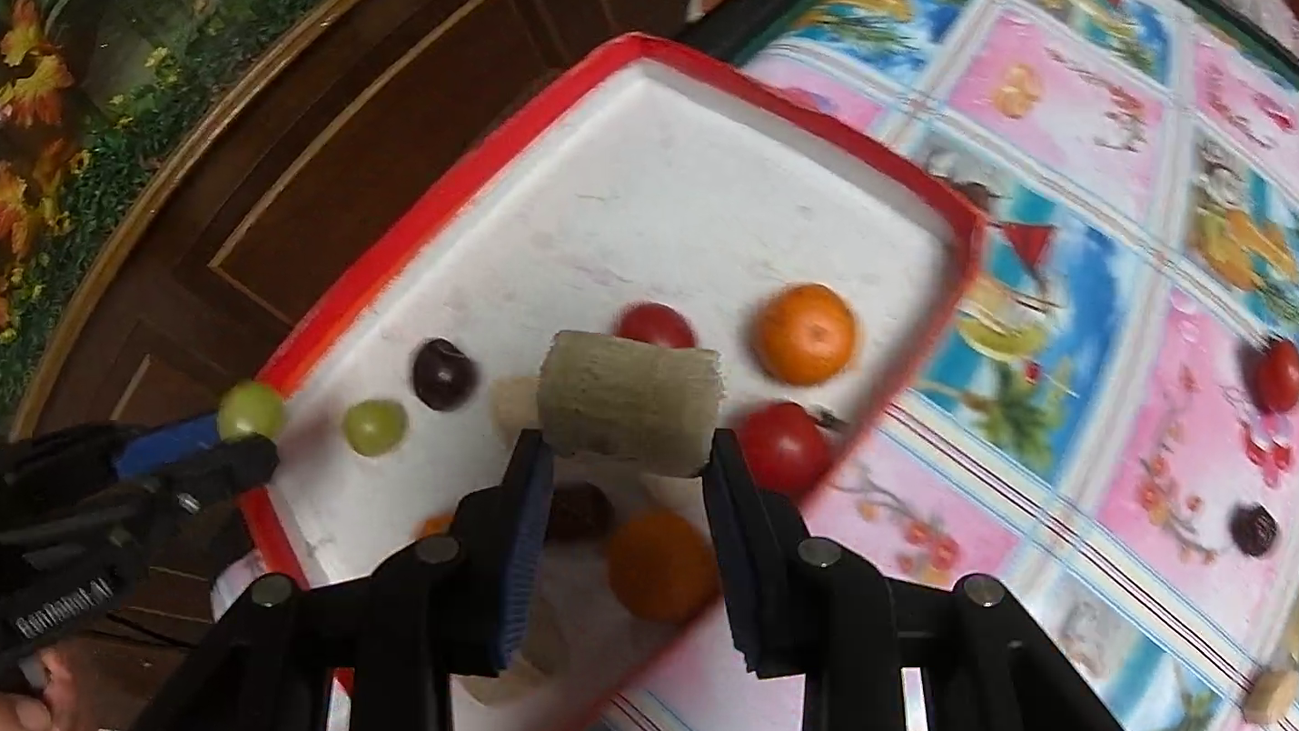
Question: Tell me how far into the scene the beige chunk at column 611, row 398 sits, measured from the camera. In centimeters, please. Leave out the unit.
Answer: 11.6

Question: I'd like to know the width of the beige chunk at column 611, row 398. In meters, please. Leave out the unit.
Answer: 0.026

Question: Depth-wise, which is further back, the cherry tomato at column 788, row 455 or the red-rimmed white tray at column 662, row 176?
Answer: red-rimmed white tray

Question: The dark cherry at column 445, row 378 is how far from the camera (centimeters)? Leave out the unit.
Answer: 20.9

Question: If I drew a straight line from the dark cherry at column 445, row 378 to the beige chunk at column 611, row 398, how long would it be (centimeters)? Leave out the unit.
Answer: 11.5

